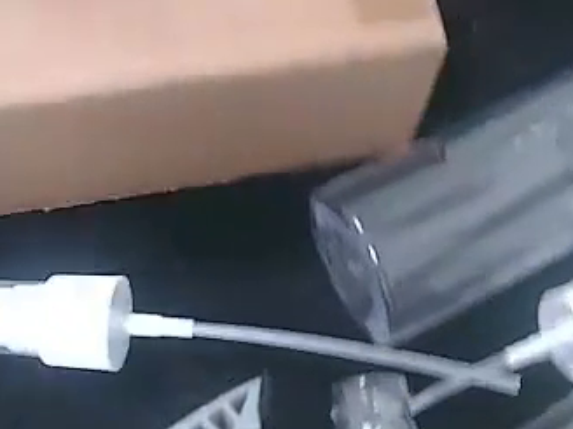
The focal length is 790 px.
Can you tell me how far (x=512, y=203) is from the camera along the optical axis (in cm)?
19.6

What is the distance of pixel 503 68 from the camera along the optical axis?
0.25 metres

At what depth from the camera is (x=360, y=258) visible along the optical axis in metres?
0.19

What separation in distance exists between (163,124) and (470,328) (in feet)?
0.32

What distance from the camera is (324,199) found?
20.2 cm

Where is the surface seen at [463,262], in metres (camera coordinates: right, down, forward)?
(0.044, 0.012, 0.192)

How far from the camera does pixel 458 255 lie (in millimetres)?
191

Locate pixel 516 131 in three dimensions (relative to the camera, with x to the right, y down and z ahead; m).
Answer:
(0.060, -0.022, 0.206)

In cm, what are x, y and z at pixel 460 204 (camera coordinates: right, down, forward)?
(4.3, -0.2, 19.4)

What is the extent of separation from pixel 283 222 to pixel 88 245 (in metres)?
0.05

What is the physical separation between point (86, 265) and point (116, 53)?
6.8 centimetres

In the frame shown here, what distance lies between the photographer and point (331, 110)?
197mm

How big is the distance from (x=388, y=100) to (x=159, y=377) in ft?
0.30

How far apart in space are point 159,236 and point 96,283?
0.03 meters

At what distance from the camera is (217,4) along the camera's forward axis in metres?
0.25

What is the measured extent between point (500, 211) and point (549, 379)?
0.166 ft

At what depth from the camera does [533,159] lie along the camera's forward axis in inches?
7.87

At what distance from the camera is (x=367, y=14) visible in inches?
9.50
